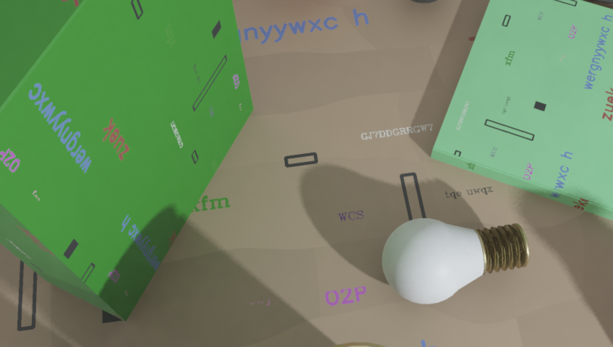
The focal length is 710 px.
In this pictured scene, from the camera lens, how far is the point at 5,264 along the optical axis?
1.417 ft

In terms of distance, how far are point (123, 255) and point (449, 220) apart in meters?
0.19

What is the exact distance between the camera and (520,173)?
433 millimetres

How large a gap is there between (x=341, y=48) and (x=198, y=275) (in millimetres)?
186

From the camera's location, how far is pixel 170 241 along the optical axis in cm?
42.8

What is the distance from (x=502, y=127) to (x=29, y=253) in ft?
0.94

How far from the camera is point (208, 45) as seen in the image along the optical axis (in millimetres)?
368

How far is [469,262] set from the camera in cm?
38.3

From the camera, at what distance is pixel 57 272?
0.36 metres

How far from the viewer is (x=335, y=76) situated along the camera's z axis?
1.583 feet

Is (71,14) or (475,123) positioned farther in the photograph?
(475,123)

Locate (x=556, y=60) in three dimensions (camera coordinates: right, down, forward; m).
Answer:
(0.165, -0.074, 0.468)

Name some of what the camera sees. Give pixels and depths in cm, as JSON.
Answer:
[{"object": "bulb", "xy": [448, 256], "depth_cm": 37.7}]

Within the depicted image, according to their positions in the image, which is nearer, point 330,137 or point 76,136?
point 76,136

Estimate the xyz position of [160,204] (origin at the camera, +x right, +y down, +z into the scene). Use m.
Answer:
(-0.080, 0.017, 0.393)

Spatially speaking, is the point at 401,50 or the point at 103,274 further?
the point at 401,50

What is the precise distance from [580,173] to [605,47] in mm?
97

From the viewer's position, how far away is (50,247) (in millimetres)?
302
